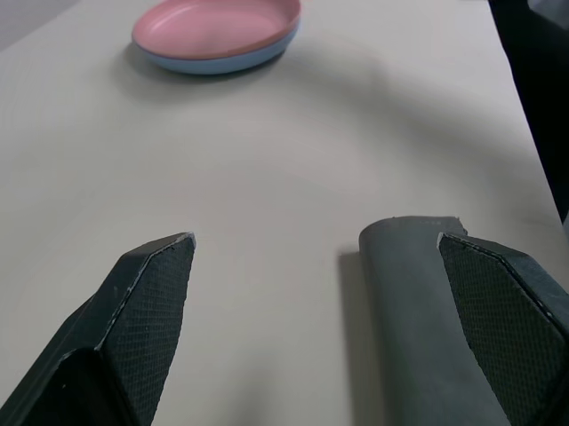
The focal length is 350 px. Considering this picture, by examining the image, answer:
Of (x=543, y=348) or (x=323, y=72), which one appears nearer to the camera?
(x=543, y=348)

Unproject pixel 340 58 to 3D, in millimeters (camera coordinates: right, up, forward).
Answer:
(60, 172, 385)

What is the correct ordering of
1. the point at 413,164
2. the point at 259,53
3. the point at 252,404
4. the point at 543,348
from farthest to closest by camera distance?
the point at 259,53 > the point at 413,164 > the point at 252,404 > the point at 543,348

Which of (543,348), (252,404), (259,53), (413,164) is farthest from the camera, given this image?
(259,53)

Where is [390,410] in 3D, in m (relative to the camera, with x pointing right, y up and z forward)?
(0.044, -0.083, 0.148)

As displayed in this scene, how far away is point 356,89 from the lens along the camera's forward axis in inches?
13.61

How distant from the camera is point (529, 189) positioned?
25.4 cm

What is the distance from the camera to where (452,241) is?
0.311 feet

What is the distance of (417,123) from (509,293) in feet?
0.87

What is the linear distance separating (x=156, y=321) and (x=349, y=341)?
0.442 feet

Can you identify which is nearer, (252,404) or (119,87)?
(252,404)

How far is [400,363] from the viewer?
0.498 ft

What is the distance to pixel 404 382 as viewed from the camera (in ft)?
0.48

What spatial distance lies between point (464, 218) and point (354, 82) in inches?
7.32

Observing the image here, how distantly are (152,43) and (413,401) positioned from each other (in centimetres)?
42.9

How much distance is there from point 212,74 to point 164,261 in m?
0.32

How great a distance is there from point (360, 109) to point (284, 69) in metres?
0.10

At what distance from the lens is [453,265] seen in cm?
9.4

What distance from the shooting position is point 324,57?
38.7cm

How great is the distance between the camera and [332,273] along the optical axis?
212 mm

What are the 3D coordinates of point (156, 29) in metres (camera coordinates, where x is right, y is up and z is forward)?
(-0.159, 0.227, 0.427)

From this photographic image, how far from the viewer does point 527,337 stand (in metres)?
0.06

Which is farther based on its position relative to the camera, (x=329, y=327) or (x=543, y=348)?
(x=329, y=327)
